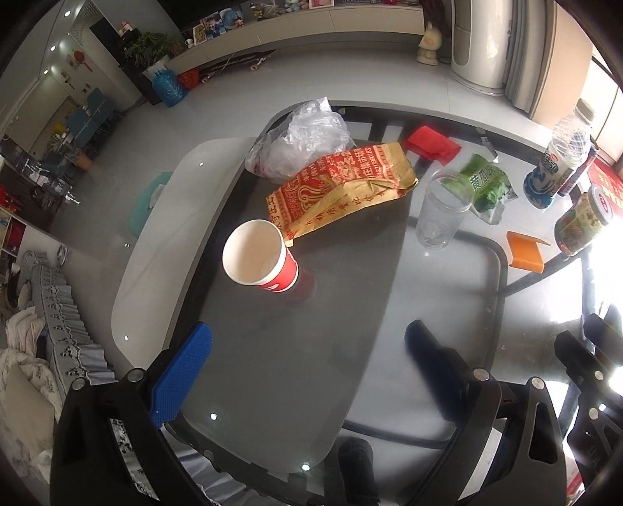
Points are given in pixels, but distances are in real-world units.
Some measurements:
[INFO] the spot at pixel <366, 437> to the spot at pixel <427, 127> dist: 0.791 m
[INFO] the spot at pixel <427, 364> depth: 0.082 m
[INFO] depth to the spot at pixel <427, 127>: 0.329 m
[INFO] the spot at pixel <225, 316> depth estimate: 0.357 m
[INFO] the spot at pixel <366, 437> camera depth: 0.550 m
